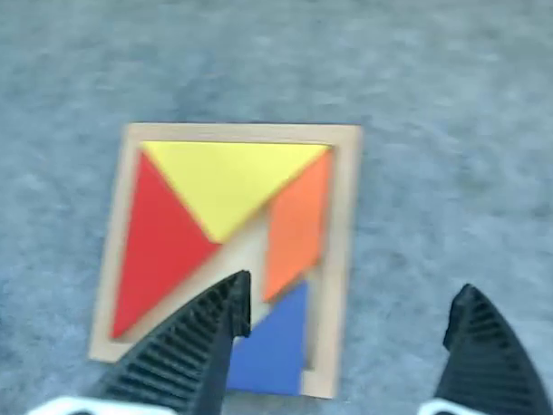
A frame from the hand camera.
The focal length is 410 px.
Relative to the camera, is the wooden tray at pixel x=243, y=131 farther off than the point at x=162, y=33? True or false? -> false
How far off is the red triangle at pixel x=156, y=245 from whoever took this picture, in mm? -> Approximately 200mm.
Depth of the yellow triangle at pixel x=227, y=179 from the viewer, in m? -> 0.197m.
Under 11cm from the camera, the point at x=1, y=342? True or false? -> false
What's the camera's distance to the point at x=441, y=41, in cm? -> 19.3cm, roughly.
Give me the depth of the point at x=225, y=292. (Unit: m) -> The camera is 0.116m from the point at x=225, y=292.
